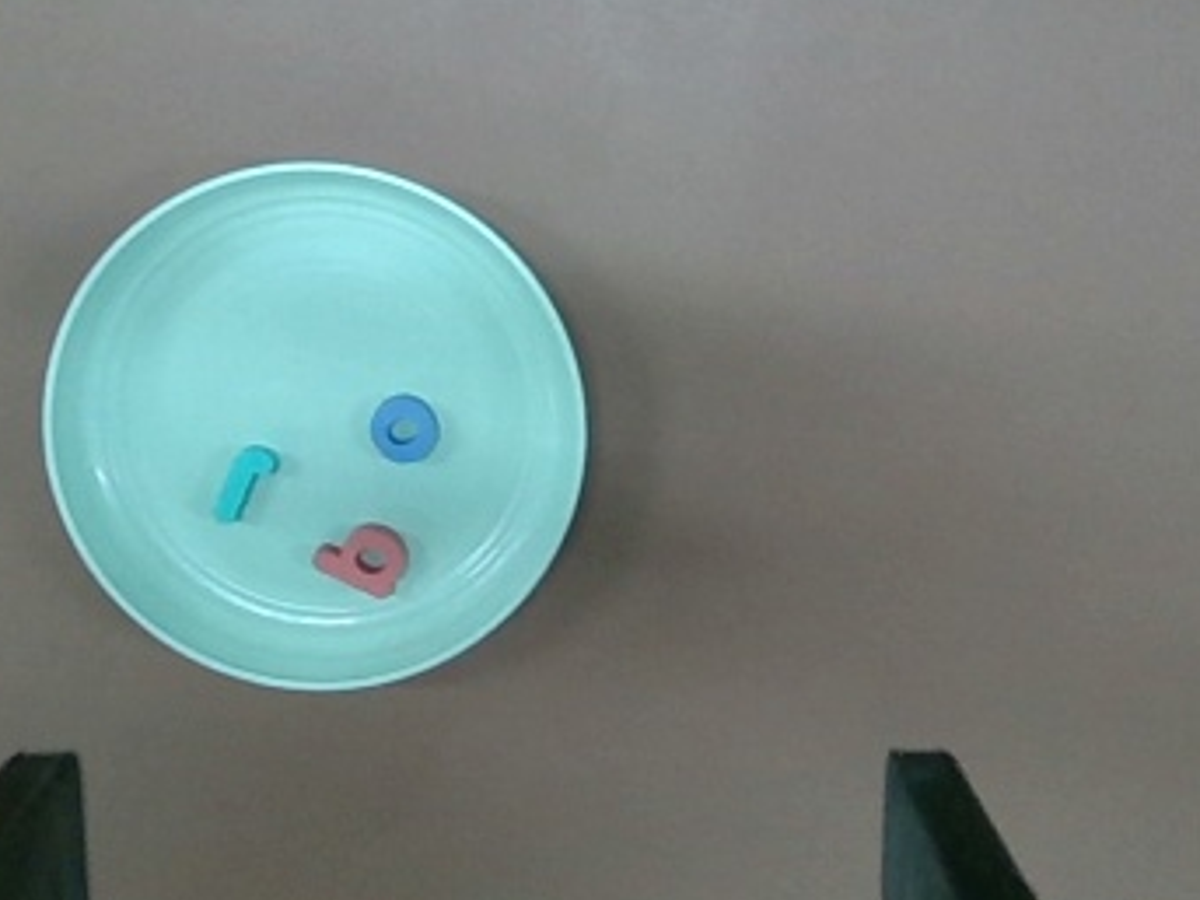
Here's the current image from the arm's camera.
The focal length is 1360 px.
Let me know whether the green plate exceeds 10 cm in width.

Yes

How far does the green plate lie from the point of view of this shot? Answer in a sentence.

The camera sees the green plate at a depth of 50.8 cm.

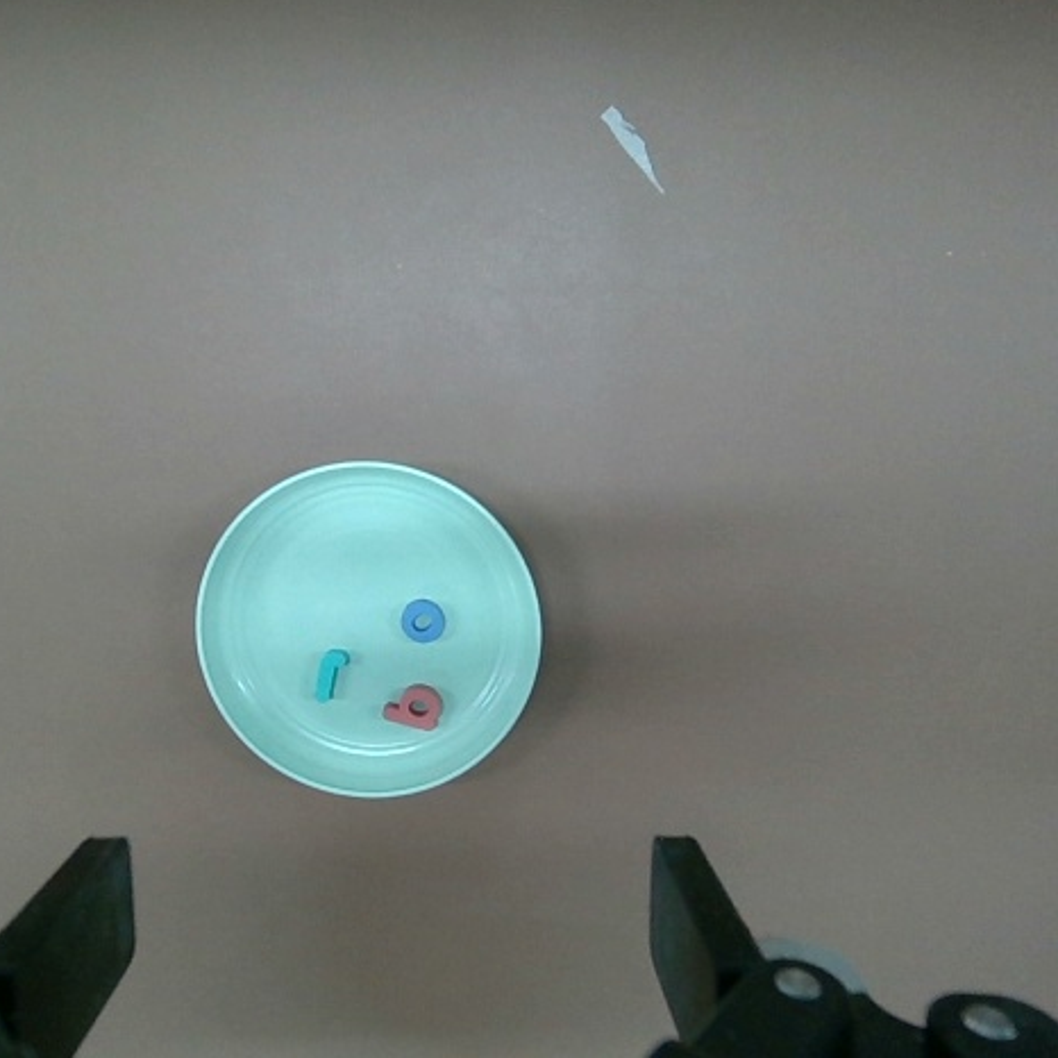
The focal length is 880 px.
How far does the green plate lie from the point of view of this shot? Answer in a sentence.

The camera sees the green plate at a depth of 51.7 cm.

